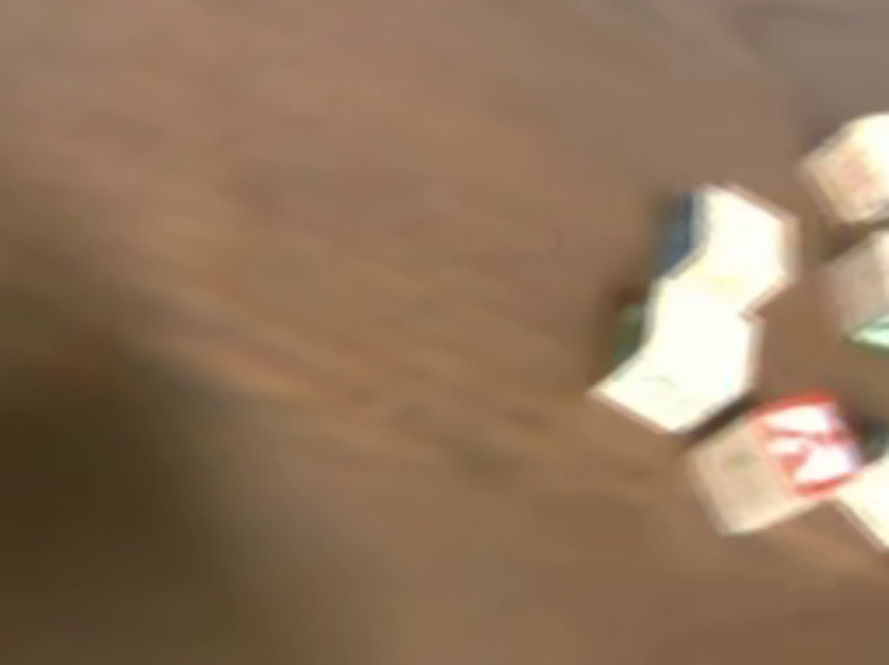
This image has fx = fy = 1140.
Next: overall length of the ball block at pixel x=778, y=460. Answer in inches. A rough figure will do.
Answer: 2 in
